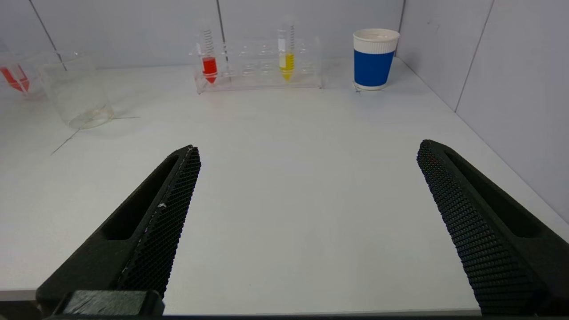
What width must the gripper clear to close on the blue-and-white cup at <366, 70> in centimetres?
6.4cm

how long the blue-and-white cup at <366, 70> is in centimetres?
11.1cm

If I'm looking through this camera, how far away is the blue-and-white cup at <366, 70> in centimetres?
50.4cm

